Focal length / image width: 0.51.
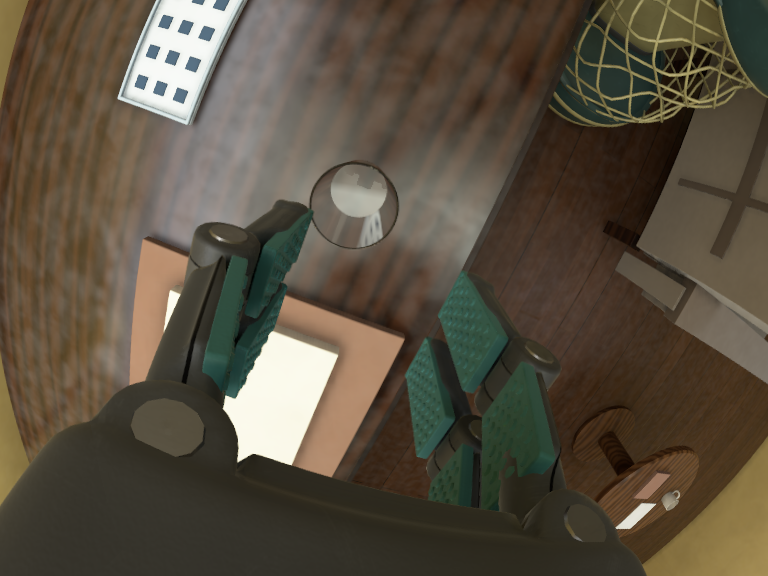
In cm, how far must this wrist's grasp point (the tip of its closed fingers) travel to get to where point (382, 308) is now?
34.0

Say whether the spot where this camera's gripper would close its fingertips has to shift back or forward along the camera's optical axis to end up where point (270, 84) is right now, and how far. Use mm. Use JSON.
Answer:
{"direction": "forward", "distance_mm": 237}

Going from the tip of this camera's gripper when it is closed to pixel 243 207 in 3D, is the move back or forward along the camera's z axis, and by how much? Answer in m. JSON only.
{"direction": "forward", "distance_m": 0.288}

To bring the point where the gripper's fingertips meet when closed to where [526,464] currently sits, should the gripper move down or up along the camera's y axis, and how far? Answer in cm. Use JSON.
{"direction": "down", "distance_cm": 2.0}

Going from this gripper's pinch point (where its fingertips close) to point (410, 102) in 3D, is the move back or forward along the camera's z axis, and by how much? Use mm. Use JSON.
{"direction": "forward", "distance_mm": 249}

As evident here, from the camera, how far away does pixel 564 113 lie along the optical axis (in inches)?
49.43

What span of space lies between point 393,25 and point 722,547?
15.840 feet

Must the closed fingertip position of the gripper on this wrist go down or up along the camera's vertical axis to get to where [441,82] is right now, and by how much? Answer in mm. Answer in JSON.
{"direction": "up", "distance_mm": 229}

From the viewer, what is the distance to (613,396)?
74.02 inches

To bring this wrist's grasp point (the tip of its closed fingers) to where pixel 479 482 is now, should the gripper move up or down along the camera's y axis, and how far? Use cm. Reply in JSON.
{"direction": "down", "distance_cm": 3.8}

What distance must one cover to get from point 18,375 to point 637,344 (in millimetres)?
2422

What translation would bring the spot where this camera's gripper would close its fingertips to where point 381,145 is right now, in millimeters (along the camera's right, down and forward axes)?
(5, -163, 267)

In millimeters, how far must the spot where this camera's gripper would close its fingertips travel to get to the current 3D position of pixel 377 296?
334

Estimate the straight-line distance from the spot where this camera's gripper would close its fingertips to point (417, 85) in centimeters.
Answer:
33.3

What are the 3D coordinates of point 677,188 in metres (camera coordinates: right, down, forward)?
(0.897, -0.304, 0.923)

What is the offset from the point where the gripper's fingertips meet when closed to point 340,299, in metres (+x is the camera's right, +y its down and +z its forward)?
(-0.045, 0.003, 0.334)

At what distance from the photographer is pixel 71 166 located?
15.01 inches

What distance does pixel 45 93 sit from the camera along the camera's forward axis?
338mm

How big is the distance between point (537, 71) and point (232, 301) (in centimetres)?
43.4

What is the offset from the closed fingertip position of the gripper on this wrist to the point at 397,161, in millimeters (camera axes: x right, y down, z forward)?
(22, -147, 274)
